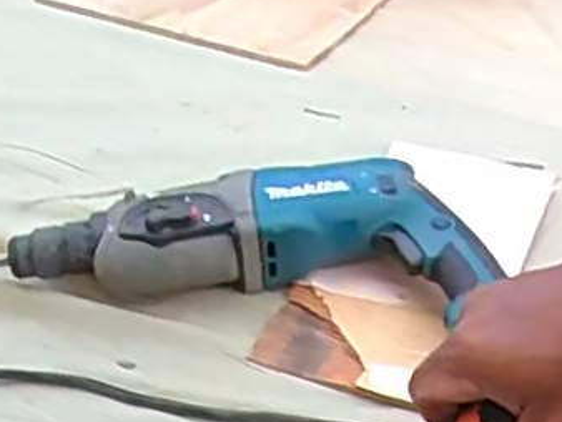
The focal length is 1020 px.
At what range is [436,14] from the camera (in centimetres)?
127.6

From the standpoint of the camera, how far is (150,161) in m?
1.013

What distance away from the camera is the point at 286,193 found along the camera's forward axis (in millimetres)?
819

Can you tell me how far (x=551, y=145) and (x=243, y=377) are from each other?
1.514 feet

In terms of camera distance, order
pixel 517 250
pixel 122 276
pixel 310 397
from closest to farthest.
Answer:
pixel 310 397
pixel 122 276
pixel 517 250

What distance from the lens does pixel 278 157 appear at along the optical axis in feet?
3.402

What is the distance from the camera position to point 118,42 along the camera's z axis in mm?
1193

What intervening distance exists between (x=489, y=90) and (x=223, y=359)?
514 millimetres

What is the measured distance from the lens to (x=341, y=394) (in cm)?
74.0

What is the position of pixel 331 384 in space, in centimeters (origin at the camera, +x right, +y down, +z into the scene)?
(3.8, 13.0, 75.3)

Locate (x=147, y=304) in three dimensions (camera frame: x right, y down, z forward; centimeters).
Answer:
(-11.0, 7.7, 82.5)

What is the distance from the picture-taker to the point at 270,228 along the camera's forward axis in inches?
31.43

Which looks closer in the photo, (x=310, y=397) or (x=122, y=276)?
(x=310, y=397)

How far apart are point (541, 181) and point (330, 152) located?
0.688 feet

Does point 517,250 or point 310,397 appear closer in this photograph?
point 310,397

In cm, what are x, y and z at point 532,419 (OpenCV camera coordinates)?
(10.7, 8.9, 43.2)

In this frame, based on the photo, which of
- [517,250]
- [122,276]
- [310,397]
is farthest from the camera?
[517,250]

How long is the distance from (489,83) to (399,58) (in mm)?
103

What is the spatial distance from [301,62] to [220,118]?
0.144 metres

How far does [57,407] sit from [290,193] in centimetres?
24.8

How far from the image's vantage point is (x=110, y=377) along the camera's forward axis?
29.72 inches

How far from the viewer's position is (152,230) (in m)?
0.793
